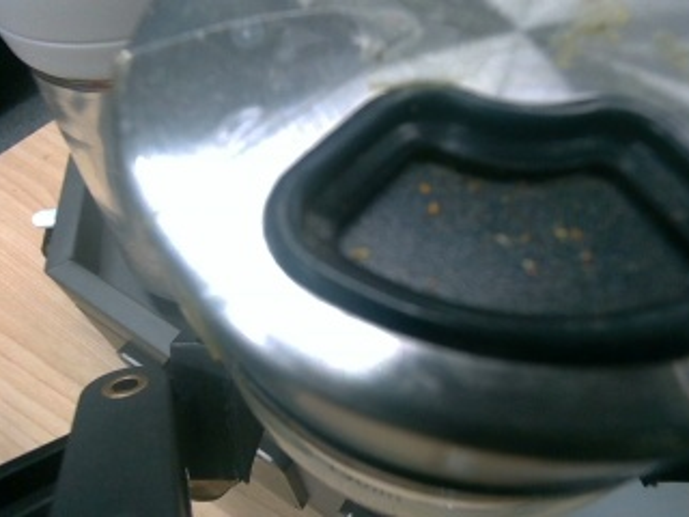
1. Is the spot at pixel (91, 326) more than 200 mm from where the picture was taken? Return a boolean.
true
2. Estimate how far from the lens the spot at pixel (46, 205) is. (in mm) Leave out the unit.
380
3. How far is it from the spot at pixel (54, 360) over to the spot at pixel (63, 337), in mm? Leave out the unit.
16
